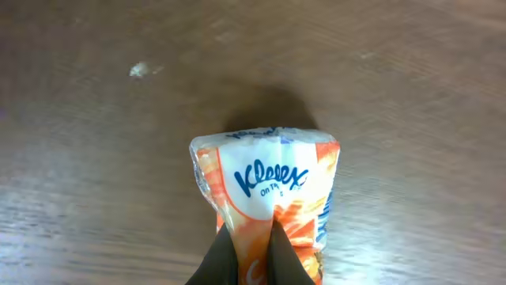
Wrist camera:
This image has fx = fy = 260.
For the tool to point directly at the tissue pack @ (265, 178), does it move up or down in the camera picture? up
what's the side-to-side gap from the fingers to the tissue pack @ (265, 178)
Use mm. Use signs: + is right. +4
